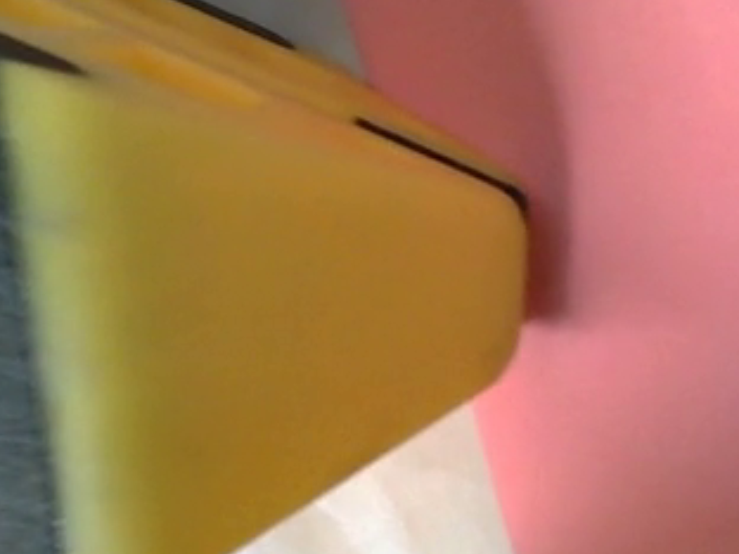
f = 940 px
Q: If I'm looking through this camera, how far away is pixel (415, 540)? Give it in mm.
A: Close to 106 mm.
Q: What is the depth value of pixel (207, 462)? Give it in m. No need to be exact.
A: Somewhere near 0.06 m.
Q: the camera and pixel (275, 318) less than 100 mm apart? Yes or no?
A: Yes
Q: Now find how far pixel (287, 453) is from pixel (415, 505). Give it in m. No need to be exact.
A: I get 0.05 m.
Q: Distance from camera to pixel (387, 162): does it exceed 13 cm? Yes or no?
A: No
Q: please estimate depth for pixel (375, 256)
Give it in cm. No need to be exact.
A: Approximately 6 cm.
